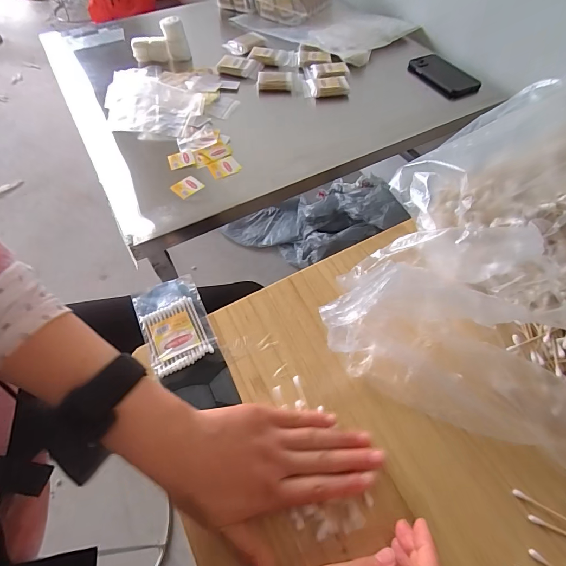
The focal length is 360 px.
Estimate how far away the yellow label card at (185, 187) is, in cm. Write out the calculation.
Edge pixels: (175, 194), (198, 180)
Real size ≈ 4.4 cm
Apparent size = √((198 − 175)² + (194 − 180)²) = 27 px
Distance = focal length × real size ÷ apparent size = 360 × 4.4 ÷ 27 = 58.7 cm
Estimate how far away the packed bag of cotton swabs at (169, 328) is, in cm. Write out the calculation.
Edge pixels: (161, 283), (188, 366)
Real size ≈ 9.2 cm
Apparent size = √((188 − 161)² + (366 − 283)²) = 87 px
Distance = focal length × real size ÷ apparent size = 360 × 9.2 ÷ 87 = 38.1 cm
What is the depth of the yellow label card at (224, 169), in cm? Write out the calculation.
Edge pixels: (210, 173), (238, 162)
Real size ≈ 5.1 cm
Apparent size = √((238 − 210)² + (173 − 162)²) = 30 px
Distance = focal length × real size ÷ apparent size = 360 × 5.1 ÷ 30 = 61.2 cm
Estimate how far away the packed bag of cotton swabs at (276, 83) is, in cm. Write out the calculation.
Edge pixels: (256, 82), (302, 82)
Real size ≈ 9.6 cm
Apparent size = 302 − 256 = 46 px
Distance = focal length × real size ÷ apparent size = 360 × 9.6 ÷ 46 = 75.1 cm
